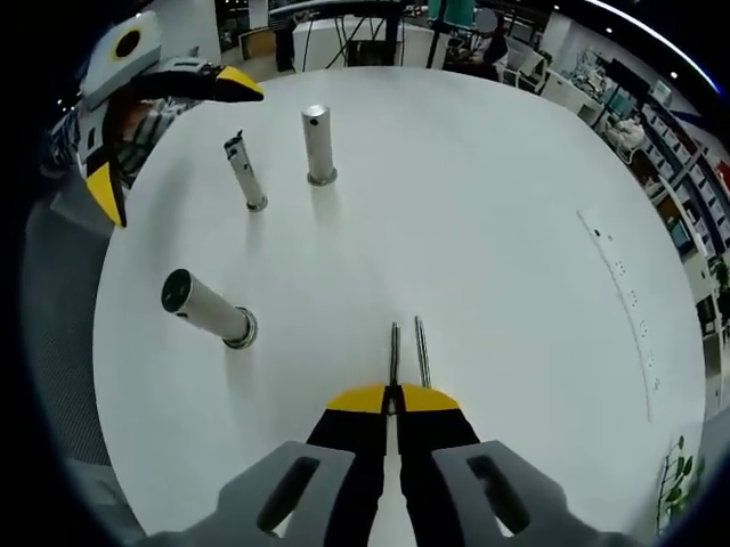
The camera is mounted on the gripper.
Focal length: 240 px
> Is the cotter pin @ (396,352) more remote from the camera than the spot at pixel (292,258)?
No.
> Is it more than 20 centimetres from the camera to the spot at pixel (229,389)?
No.
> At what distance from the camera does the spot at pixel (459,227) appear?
18.0 centimetres.
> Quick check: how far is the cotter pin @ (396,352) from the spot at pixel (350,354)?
2.6 centimetres.
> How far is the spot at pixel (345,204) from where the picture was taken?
17.9 centimetres.
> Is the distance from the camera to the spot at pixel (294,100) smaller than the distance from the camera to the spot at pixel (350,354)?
No.
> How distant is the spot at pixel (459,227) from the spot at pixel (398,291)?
7.5 centimetres.
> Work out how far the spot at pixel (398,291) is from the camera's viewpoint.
15.2 centimetres.
